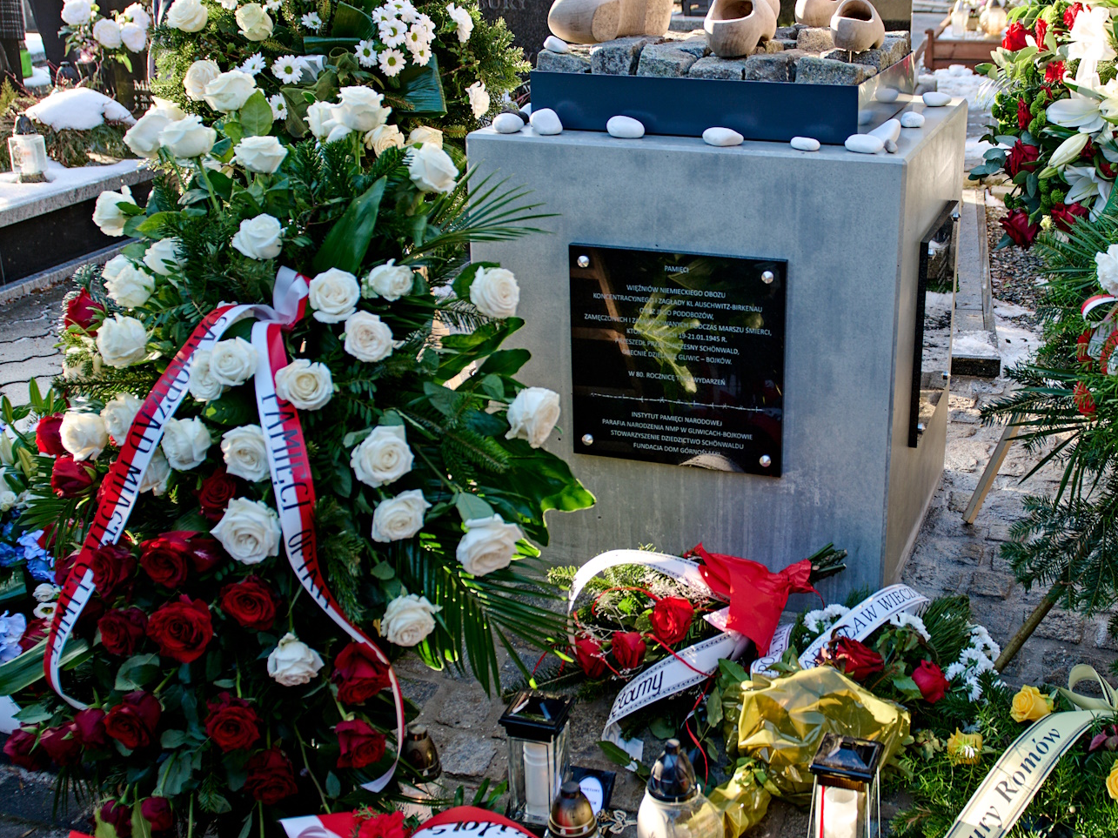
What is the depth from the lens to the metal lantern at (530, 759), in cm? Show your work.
Edges: (536, 692), (530, 825)
Real size across the view ~ 27.7 cm
Size in pixels = sqrt((536 - 530)**2 + (825 - 692)**2) = 133 px
Focal length ~ 1320 px
Distance = focal length * real size / size in pixels = 1320 * 27.7 / 133 = 274.9 cm
